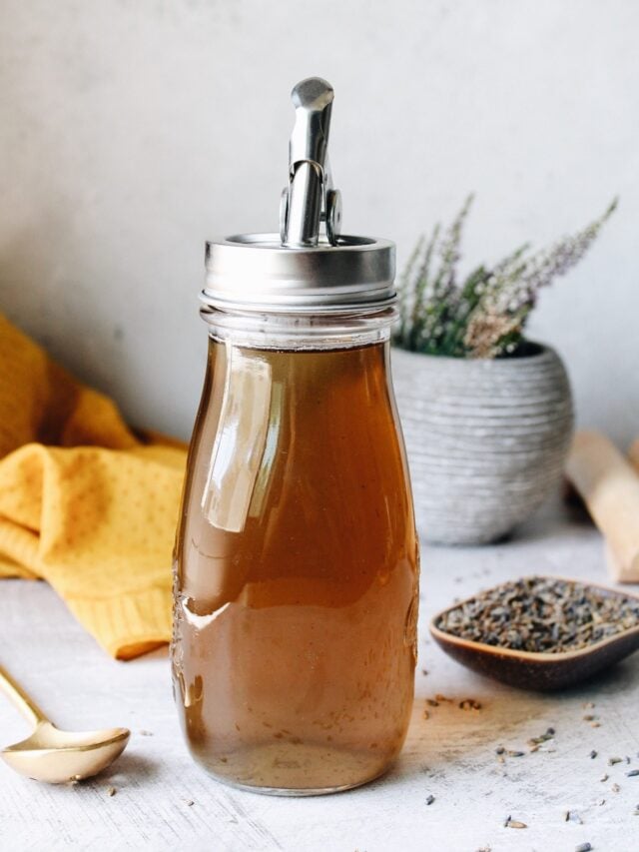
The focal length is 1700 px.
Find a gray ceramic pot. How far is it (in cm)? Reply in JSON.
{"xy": [481, 439], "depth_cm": 79.5}
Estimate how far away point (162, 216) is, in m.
0.891
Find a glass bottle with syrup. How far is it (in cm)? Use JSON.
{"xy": [297, 502], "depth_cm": 52.6}
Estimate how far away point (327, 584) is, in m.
0.530
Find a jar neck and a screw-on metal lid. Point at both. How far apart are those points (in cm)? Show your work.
Jar neck: at (300, 328), depth ≈ 52.1 cm
Screw-on metal lid: at (301, 239), depth ≈ 53.0 cm
Offset in the image plane ≈ 2.8 cm
Depth offset = 53.0 - 52.1 = 0.9 cm
Distance = sqrt(offset in the image plane^2 + depth offset^2) = sqrt(2.8^2 + 0.9^2) = 2.9 cm
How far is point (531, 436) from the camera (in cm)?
80.1
